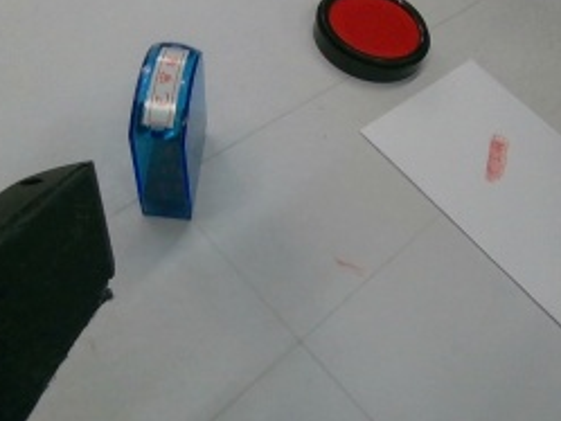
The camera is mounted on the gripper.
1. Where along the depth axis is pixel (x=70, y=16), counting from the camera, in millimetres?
266 mm from the camera.
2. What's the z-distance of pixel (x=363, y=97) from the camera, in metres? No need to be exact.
Around 0.27 m.
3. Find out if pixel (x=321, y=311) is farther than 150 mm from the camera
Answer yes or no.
yes
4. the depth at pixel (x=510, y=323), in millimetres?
Around 213 mm.
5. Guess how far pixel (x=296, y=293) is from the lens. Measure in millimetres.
Its depth is about 205 mm.
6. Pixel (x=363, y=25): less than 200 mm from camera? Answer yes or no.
no
